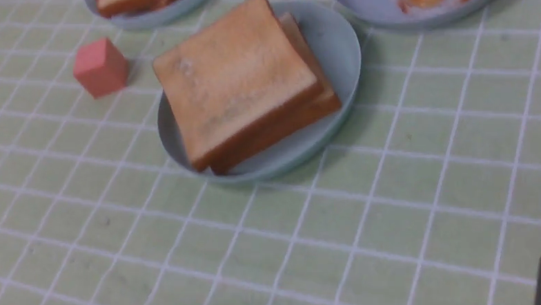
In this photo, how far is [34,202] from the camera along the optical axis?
58.8cm

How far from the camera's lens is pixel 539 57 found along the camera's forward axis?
45.6cm

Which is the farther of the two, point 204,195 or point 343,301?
point 204,195

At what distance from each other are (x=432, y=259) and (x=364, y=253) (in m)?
0.047

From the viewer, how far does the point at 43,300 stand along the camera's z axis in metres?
0.515

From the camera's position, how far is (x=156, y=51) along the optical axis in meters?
0.646

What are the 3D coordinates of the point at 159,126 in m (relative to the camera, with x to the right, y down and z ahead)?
(-0.094, -0.022, 0.549)

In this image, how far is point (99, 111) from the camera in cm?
62.7

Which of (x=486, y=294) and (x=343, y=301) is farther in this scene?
(x=343, y=301)

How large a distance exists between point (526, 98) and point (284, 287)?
220 millimetres

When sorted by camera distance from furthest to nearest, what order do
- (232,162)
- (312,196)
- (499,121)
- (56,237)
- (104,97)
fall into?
(104,97), (56,237), (232,162), (312,196), (499,121)

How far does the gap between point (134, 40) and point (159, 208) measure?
22.8 centimetres

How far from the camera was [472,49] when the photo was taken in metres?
0.485

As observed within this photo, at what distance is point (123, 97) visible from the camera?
0.626m

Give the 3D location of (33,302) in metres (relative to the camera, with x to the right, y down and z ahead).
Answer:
(-0.186, 0.118, 0.518)

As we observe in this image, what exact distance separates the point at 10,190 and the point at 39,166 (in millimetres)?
33

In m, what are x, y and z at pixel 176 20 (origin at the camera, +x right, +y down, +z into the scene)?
(-0.096, -0.137, 0.663)

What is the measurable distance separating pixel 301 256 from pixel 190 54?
0.204m

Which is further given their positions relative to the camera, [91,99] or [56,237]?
[91,99]

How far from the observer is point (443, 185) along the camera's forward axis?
42.8 cm

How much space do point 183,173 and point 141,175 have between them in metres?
0.042

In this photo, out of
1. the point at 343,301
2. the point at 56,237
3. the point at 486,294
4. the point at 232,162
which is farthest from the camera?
the point at 56,237

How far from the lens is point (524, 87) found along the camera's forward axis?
44.6 cm
